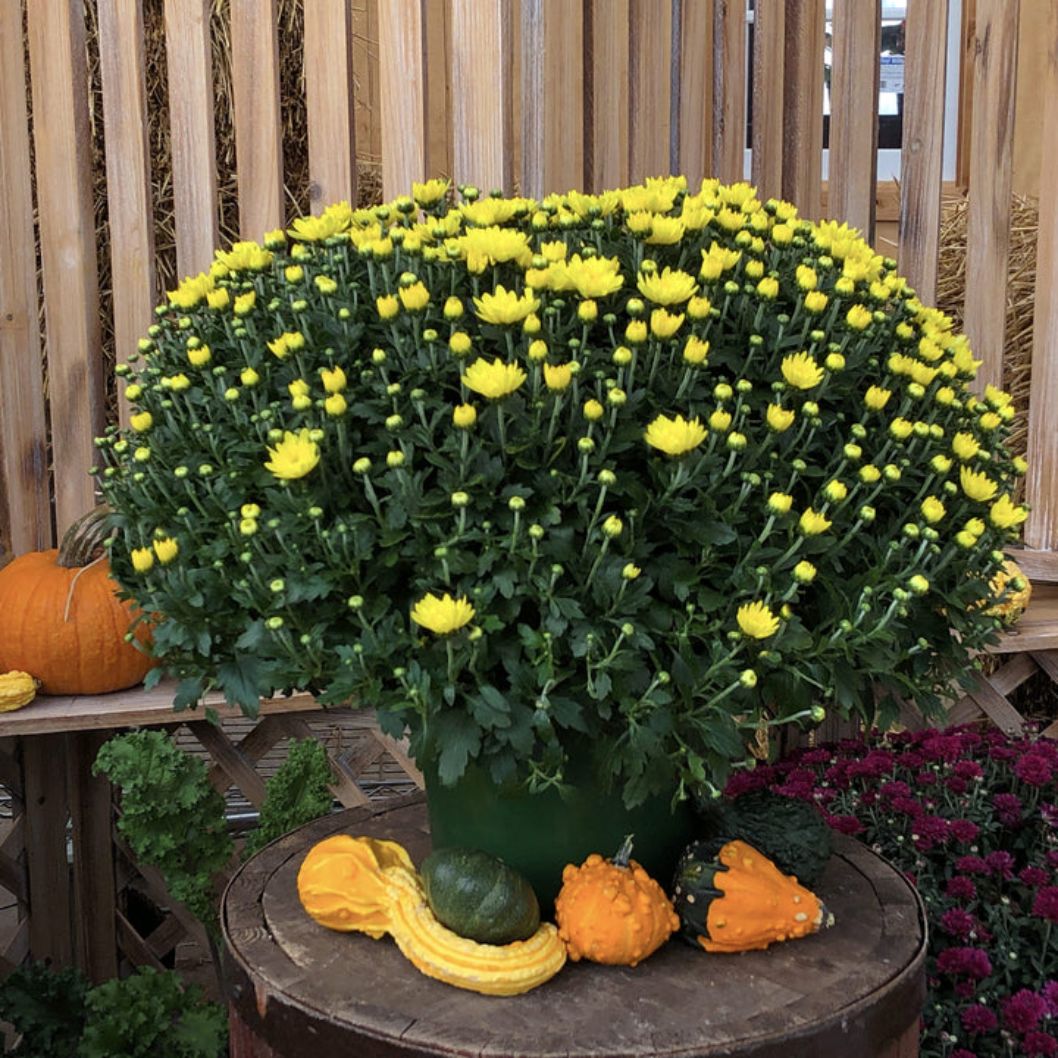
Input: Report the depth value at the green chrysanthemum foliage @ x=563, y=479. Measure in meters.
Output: 1.28 metres
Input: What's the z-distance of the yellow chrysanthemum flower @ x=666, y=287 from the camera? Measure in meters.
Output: 1.29 metres
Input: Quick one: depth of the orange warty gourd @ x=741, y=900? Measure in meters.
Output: 1.39 metres
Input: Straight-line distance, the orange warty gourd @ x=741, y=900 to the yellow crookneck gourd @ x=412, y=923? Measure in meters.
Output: 0.25 metres
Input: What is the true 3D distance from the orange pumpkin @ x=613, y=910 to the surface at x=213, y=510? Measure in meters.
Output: 0.42 metres
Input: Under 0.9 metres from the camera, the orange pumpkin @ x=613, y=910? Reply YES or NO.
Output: NO
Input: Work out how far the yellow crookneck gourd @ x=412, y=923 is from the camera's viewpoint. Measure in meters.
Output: 1.39 metres
